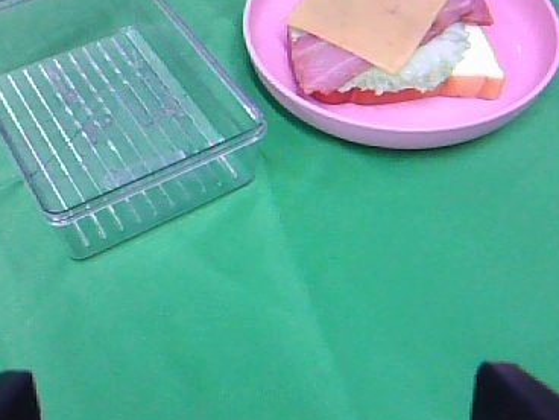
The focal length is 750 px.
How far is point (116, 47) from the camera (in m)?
0.535
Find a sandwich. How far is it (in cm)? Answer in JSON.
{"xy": [374, 35], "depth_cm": 49.1}
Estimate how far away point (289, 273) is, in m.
0.419
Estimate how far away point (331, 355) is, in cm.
38.9
